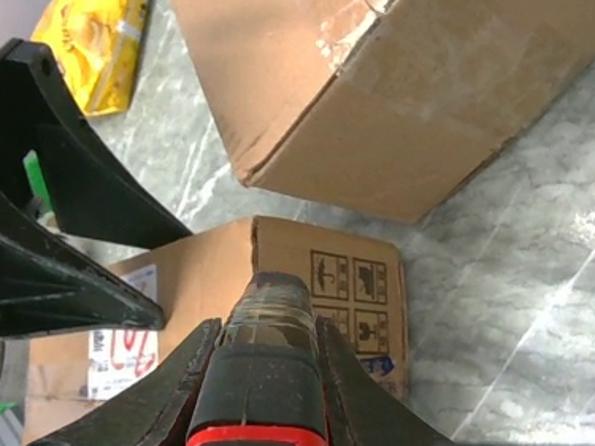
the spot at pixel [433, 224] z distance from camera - 30 centimetres
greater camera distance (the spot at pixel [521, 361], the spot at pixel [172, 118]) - the spot at pixel [172, 118]
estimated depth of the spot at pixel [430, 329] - 29 centimetres
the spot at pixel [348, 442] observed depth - 8 centimetres
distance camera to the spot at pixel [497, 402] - 26 centimetres
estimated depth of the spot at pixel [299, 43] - 22 centimetres
